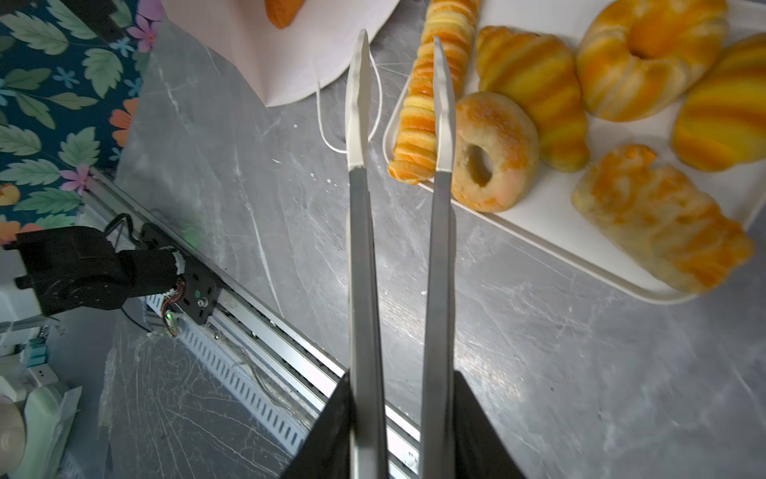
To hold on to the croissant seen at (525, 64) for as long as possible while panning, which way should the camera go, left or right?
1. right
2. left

1

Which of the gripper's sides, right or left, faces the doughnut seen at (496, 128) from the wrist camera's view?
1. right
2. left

1

